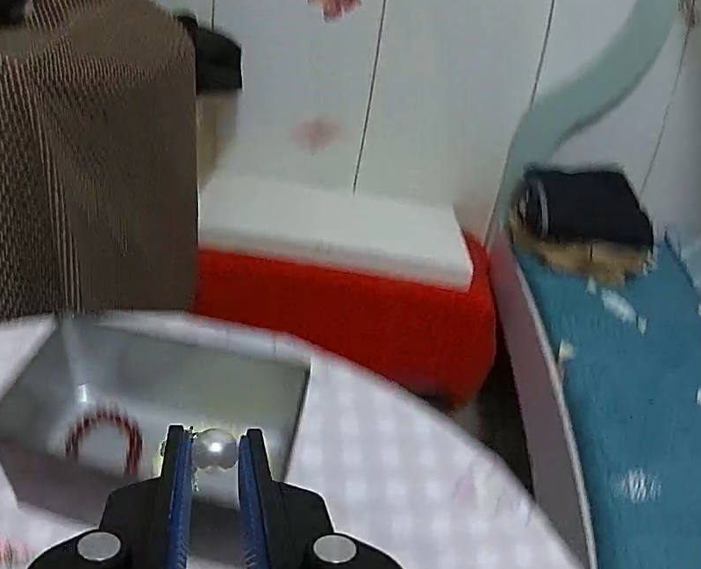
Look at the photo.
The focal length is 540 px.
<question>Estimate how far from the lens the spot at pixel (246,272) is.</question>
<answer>43.7in</answer>
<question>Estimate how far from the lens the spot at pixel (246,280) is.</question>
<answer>44.2in</answer>
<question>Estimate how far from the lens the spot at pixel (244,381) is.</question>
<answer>11.3in</answer>
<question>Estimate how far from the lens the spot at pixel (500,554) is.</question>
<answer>10.7in</answer>
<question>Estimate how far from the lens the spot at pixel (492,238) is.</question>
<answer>54.9in</answer>
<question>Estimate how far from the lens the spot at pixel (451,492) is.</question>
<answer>12.0in</answer>
